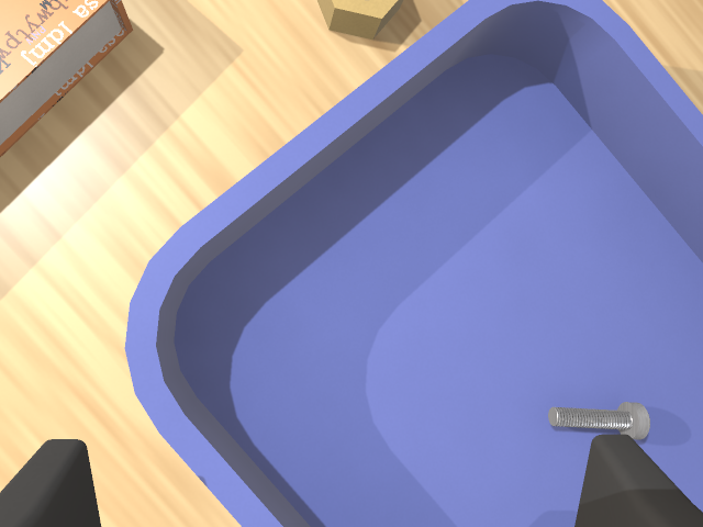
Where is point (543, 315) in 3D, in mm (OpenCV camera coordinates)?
(62, 17, 187)

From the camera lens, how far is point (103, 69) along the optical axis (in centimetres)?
17.3

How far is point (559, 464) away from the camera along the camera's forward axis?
0.182 metres

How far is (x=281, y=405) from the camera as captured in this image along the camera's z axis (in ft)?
0.555

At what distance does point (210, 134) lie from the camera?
17.7 centimetres

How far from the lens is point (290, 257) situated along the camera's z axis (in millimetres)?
174

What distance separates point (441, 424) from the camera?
17.7cm

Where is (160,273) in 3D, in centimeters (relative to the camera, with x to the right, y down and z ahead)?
(-4.5, 0.2, 13.6)

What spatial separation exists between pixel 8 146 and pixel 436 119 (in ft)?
0.425

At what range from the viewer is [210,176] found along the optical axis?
176mm

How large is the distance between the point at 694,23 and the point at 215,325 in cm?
20.4

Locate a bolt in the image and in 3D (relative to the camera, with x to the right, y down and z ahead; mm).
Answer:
[605,418], at (79, 48, 178)

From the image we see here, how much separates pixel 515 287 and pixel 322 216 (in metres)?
0.067

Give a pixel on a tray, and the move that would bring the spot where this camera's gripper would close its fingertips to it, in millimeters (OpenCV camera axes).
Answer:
[443, 286], offset (31, -34, 79)

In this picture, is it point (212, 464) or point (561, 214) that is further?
point (561, 214)

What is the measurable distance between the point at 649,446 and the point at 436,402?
0.074 m

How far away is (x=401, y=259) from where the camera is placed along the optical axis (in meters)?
0.180

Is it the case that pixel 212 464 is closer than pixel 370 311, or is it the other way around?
pixel 212 464

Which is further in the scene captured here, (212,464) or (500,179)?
(500,179)
